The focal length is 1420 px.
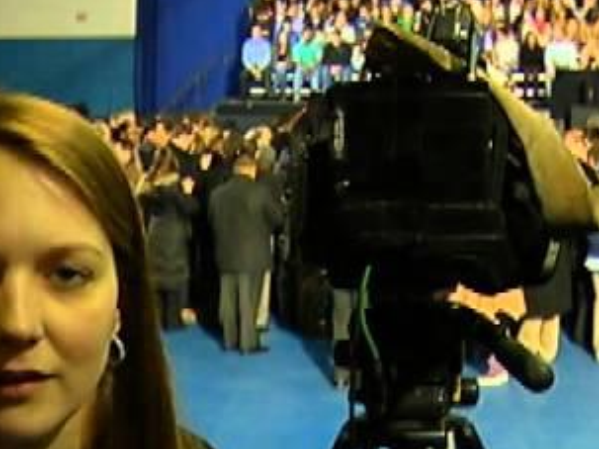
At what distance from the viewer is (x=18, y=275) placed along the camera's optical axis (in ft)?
4.45

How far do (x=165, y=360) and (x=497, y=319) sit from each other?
112 centimetres

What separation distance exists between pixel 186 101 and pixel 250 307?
11.7m

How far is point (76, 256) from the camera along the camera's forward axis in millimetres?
1394

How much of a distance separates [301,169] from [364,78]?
0.67 ft

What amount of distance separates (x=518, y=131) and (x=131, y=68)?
1955cm

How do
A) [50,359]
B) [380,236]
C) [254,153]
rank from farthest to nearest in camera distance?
[254,153]
[380,236]
[50,359]

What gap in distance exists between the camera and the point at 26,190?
4.57ft

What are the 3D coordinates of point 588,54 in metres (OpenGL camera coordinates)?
(3.87, 2.27, -19.28)

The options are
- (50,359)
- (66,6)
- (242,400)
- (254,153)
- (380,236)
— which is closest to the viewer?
(50,359)

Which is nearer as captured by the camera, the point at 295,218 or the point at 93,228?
the point at 93,228

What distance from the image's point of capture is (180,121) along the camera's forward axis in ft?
46.6

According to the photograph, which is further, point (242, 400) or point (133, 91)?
point (133, 91)

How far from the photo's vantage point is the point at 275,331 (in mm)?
11171

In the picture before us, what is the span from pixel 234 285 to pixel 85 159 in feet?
29.6

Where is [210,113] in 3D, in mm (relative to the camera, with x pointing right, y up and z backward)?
(-1140, 1413, -18268)

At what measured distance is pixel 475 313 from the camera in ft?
8.19

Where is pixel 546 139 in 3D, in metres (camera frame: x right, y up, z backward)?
(0.42, 0.14, -2.45)

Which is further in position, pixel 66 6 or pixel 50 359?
pixel 66 6

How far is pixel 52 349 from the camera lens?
1360mm

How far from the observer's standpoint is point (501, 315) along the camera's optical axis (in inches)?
105

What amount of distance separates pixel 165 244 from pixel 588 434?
12.4 feet

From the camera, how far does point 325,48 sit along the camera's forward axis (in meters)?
19.6
